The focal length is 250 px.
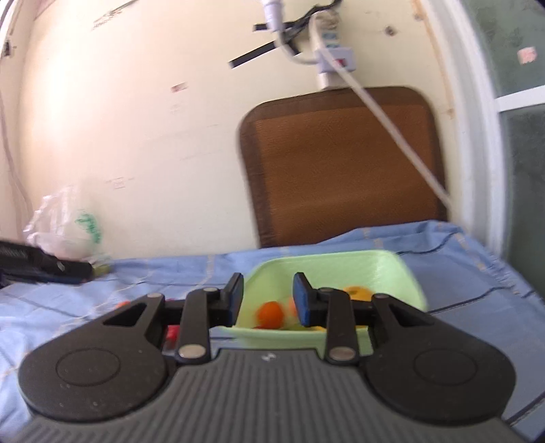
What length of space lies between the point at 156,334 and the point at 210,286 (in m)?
0.362

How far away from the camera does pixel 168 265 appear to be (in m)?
0.508

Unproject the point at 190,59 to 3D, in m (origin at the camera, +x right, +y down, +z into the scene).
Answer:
(-0.162, -0.339, 0.443)

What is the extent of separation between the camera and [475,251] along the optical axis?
0.287 m

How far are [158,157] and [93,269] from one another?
1.045 feet

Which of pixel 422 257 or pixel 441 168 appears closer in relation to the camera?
pixel 422 257

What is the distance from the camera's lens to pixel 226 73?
440mm

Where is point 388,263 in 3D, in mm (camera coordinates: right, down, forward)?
(141, 51, 270)

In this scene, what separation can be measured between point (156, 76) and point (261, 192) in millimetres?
357

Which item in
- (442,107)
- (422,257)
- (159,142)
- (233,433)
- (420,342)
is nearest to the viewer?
(233,433)

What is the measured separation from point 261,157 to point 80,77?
60.1 centimetres

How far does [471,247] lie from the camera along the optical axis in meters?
0.295

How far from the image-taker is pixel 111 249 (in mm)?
569

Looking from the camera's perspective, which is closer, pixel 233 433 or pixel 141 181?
pixel 233 433

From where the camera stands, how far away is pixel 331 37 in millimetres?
358

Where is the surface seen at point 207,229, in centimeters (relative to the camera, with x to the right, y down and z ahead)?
(-12.3, 2.1, 51.3)

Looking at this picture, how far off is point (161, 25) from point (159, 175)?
0.372 m

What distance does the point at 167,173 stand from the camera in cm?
50.2

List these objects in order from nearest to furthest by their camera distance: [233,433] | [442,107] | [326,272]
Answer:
[233,433]
[326,272]
[442,107]

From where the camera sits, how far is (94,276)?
50.6cm

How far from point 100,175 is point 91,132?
0.123 meters

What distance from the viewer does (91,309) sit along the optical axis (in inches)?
13.04

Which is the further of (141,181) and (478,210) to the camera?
(141,181)
